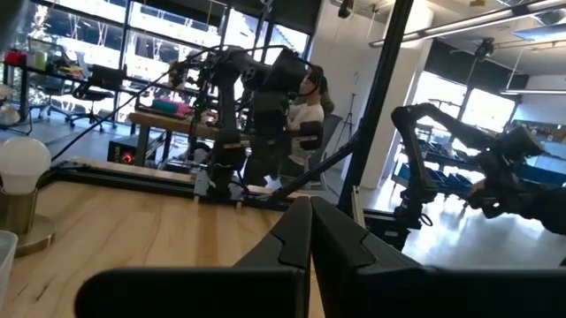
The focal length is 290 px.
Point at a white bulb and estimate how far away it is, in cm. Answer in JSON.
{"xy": [24, 153], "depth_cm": 37.8}
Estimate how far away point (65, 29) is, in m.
3.80
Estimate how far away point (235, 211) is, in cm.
70.8
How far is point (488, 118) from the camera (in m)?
4.77
